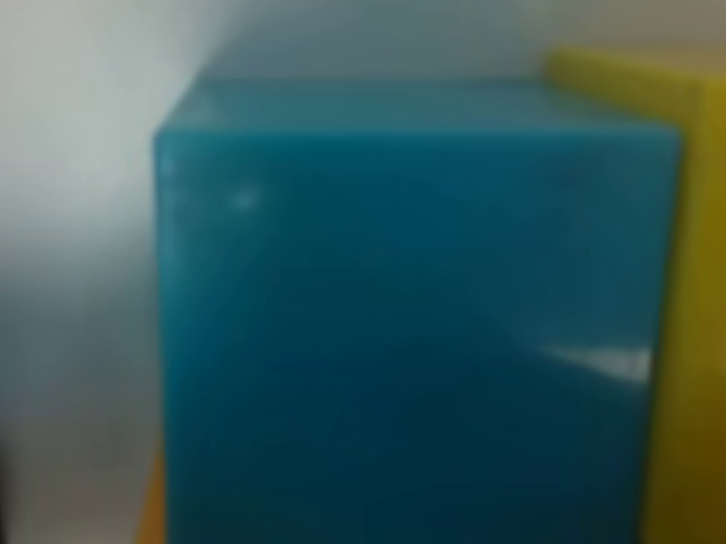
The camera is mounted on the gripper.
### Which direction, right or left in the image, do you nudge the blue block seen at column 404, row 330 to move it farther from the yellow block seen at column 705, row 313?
left

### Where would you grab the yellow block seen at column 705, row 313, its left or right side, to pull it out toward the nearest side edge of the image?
right

